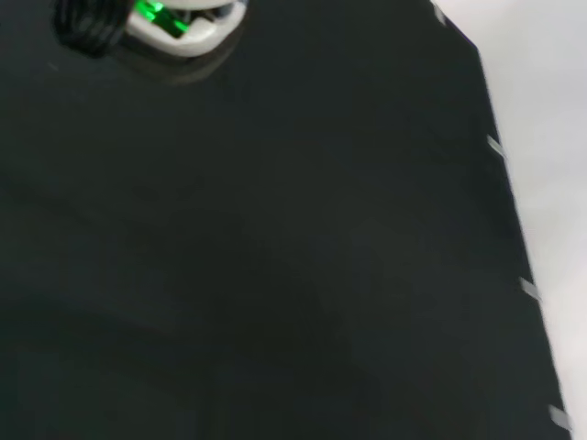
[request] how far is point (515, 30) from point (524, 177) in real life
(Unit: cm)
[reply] That's roughly 30.9 centimeters.
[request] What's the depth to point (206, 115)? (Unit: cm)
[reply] It's about 46.1 centimeters away.
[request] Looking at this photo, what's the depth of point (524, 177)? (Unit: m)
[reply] Estimated at 0.868 meters.
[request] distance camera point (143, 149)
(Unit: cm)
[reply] That's 40.2 centimeters.
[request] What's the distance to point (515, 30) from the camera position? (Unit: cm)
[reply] 100.8 centimeters from the camera.
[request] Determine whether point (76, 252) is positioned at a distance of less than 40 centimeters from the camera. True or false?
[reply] true
